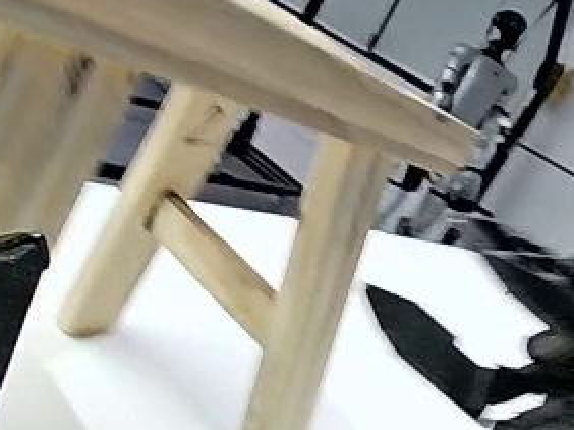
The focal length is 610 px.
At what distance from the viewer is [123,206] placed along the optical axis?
0.37 metres

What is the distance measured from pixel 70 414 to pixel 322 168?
0.678ft

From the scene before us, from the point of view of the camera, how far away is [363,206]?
0.25 metres

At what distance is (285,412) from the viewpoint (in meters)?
0.28

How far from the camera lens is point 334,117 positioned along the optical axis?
0.654 ft

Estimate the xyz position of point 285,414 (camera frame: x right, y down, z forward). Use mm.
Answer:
(0, 91, 283)

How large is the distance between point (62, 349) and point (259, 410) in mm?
162

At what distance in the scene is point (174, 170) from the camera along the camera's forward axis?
356 millimetres

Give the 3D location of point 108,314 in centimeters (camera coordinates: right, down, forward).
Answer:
(-11.4, 6.4, 41.0)

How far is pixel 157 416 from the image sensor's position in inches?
14.80

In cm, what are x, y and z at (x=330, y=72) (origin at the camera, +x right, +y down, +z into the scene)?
(1.4, -4.4, 19.0)

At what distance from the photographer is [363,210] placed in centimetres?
25.0

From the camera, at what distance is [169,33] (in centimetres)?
14.7

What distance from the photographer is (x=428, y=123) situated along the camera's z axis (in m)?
0.23
